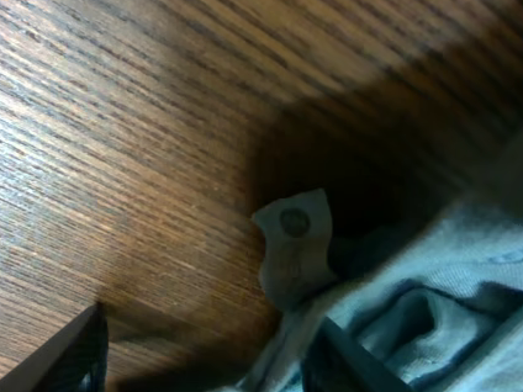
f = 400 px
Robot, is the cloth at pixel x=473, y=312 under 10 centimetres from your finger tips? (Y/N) Y
